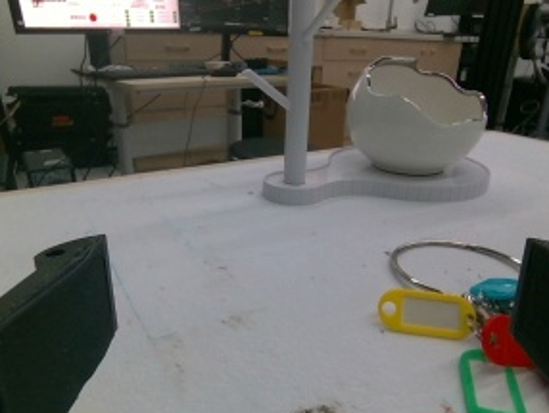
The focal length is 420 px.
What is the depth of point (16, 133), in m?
2.372
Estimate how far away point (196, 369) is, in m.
0.186
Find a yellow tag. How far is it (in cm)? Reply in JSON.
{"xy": [419, 312], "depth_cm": 21.7}
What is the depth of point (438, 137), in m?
0.375
